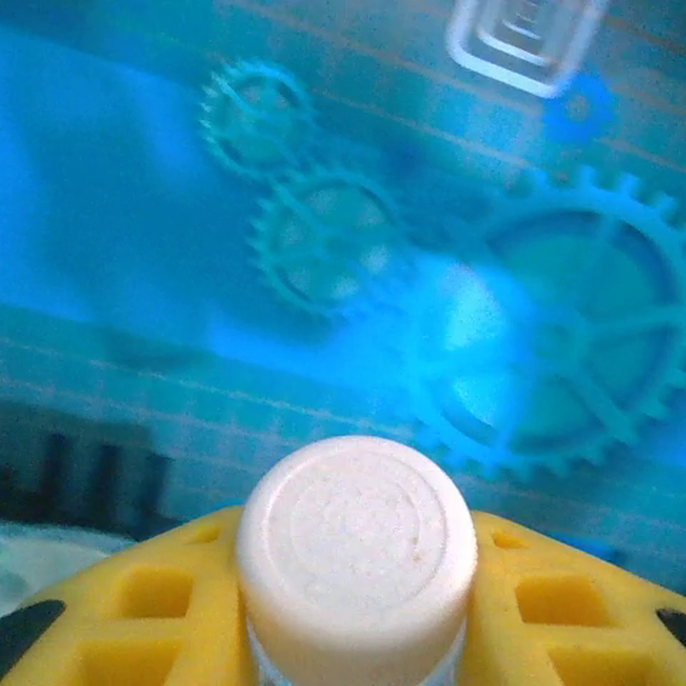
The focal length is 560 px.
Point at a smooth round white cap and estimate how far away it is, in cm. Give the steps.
Pixel: (356, 536)
Edge pixels: (237, 560), (476, 560)
Size in the image = 476 - 237 = 239 px
Real size ≈ 3.0 cm
Depth = focal length * real size / size in the image = 560 * 3.0 / 239 = 7.0 cm
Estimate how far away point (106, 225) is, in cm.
40.4
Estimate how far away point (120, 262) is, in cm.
41.6
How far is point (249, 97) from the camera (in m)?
0.38
